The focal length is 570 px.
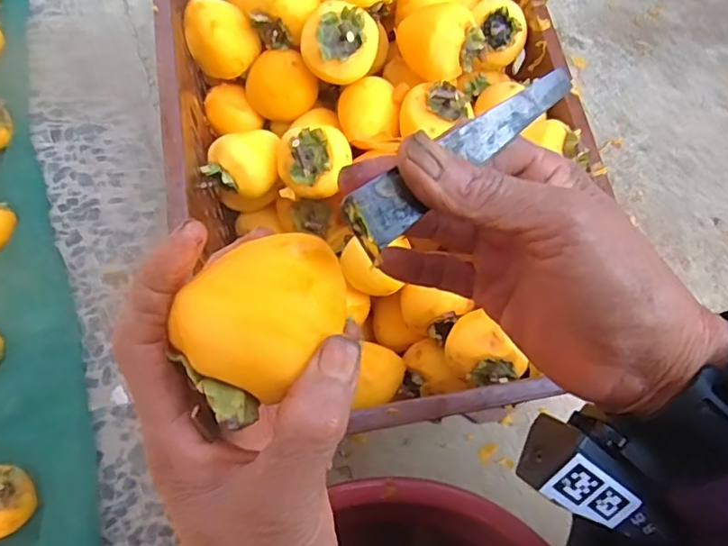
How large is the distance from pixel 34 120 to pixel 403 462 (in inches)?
22.61

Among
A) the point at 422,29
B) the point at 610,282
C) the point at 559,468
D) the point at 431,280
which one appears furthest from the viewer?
the point at 422,29

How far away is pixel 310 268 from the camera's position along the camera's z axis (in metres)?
0.202

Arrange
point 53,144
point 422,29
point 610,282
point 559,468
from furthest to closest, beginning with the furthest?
1. point 53,144
2. point 422,29
3. point 559,468
4. point 610,282

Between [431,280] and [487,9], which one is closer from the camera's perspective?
[431,280]

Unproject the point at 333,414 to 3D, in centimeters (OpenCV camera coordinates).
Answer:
(-1.0, 4.6, 18.7)

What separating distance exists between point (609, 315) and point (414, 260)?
0.096 m

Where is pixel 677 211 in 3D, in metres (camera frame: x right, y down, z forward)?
(0.410, -0.081, 0.710)

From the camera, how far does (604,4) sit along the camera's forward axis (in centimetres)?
83.5

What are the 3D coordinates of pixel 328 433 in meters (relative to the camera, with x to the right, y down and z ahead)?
(-0.011, 0.052, 0.184)

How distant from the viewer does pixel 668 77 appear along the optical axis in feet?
2.594

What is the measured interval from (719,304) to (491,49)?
455 millimetres

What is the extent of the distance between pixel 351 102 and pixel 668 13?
640mm

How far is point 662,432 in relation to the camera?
207 millimetres

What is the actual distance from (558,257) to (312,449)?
0.103m

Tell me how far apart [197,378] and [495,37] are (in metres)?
0.431

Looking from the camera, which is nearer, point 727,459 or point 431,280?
point 727,459

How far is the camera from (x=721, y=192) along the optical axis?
2.408ft

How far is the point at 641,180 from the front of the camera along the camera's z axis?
72.4 centimetres

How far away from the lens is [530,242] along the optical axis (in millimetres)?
191

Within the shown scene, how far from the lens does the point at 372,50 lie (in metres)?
0.482

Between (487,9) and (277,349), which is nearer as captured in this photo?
(277,349)

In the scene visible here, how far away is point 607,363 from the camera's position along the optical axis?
0.203 meters
